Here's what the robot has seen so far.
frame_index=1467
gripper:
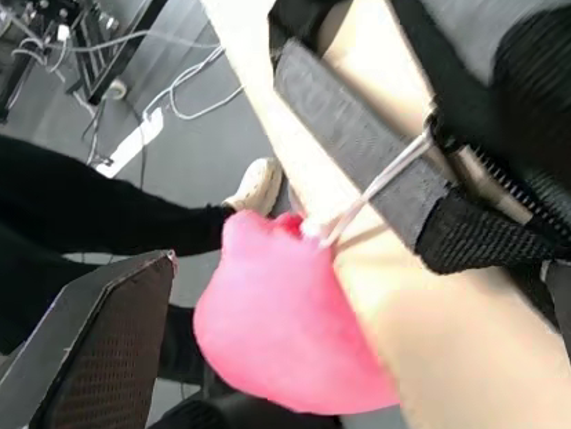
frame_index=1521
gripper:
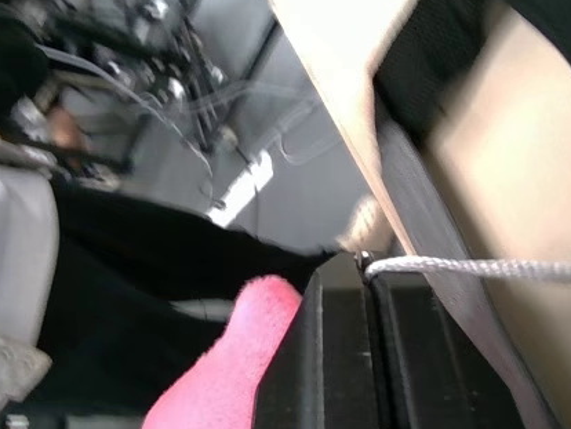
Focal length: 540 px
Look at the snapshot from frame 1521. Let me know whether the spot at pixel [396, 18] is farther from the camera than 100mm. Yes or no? Yes.
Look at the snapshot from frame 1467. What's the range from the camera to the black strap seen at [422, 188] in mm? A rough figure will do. 118
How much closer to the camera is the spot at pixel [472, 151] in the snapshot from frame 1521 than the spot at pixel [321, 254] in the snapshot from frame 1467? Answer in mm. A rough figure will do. 26
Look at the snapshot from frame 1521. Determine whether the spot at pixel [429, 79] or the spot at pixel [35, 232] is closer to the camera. spot at pixel [429, 79]
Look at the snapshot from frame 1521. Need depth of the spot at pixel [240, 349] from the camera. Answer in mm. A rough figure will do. 105
